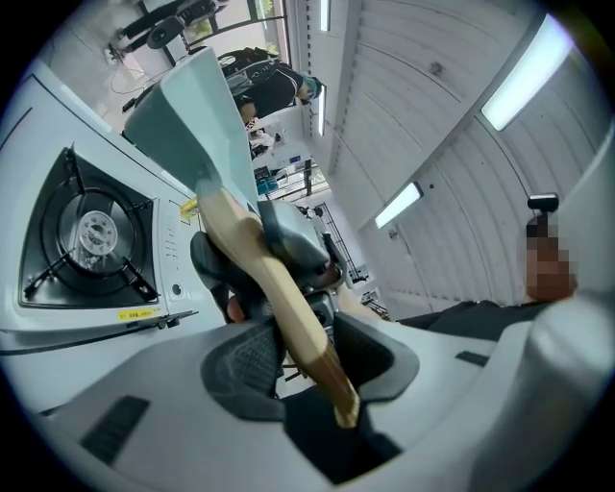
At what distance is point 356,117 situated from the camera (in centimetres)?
202.6

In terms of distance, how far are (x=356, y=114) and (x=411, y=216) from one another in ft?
6.64

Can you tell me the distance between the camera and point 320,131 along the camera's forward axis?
2.76m

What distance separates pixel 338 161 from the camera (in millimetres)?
3441

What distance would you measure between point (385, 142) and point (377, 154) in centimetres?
30.1

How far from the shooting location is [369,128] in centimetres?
189.3

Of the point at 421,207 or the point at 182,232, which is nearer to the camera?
the point at 182,232

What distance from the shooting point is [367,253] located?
3.73 meters

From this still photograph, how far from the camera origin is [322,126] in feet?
8.53

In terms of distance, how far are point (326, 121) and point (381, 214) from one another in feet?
8.63

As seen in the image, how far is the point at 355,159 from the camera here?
2624 mm

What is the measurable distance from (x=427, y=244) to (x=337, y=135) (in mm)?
2735

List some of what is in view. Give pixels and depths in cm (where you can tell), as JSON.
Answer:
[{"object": "handle", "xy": [280, 298], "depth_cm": 7.5}, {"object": "pan", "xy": [187, 115]}, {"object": "bare burner", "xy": [90, 236]}]

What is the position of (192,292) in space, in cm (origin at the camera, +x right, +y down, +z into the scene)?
(-34.4, 13.9, 35.1)

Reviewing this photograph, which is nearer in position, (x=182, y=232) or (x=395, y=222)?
(x=182, y=232)

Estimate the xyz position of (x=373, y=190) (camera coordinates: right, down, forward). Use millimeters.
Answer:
(1293, -1105, 2646)

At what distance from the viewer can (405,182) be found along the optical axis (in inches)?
62.17

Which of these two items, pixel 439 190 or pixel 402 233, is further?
pixel 402 233
